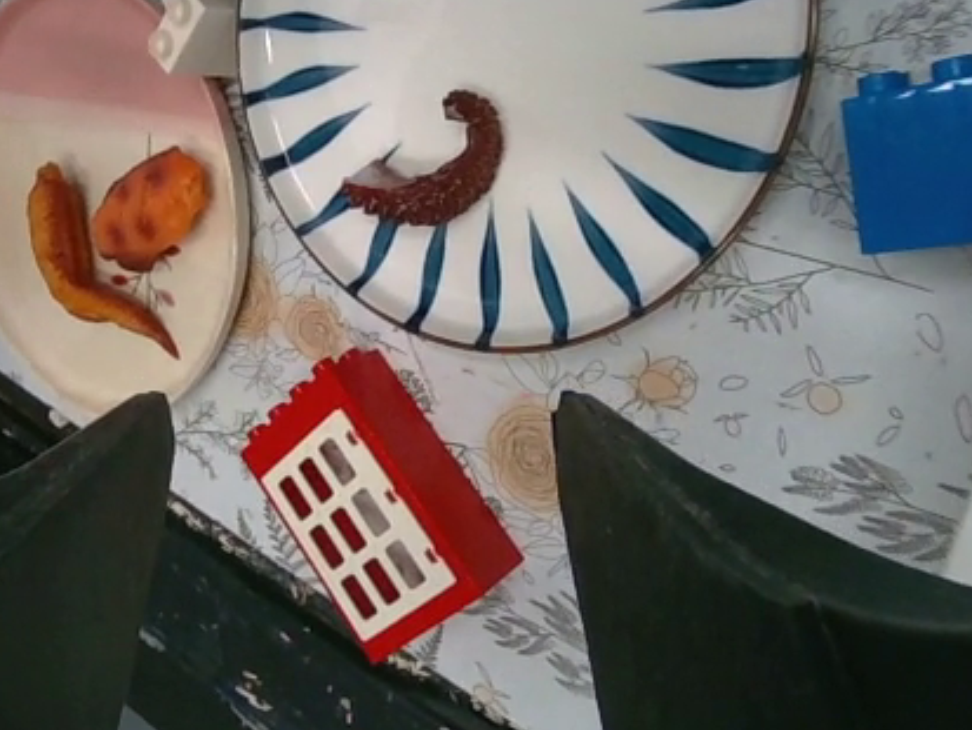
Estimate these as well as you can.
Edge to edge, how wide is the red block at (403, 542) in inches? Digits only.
2.6

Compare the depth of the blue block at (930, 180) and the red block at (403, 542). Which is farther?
red block

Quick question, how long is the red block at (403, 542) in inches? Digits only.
3.8

